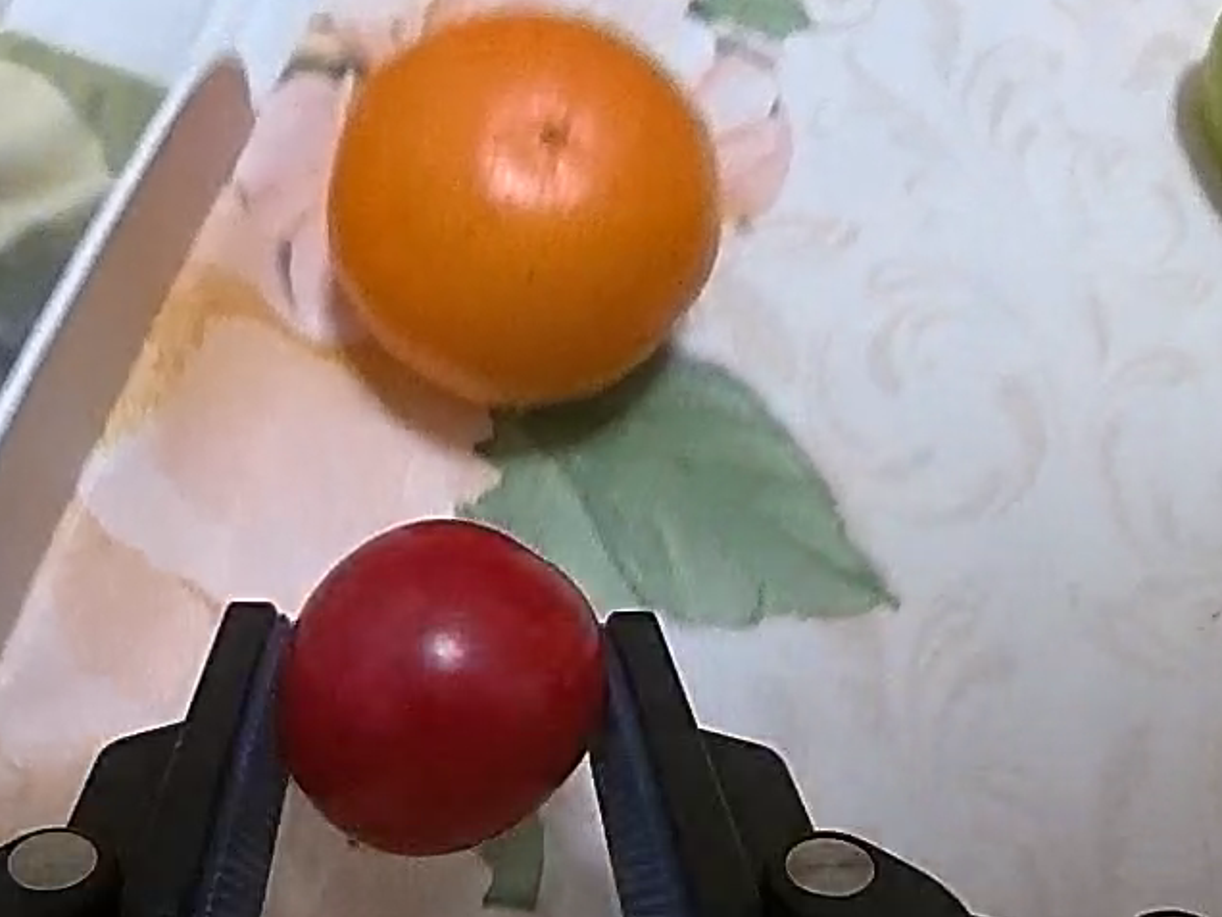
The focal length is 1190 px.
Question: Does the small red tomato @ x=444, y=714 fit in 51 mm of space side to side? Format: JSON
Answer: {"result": true}

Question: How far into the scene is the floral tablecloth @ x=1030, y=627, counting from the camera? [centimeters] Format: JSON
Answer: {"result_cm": 17.7}

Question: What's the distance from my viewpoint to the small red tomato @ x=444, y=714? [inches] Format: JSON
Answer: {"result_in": 4.0}

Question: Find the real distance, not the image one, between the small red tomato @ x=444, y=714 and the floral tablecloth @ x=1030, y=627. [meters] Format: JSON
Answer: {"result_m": 0.125}

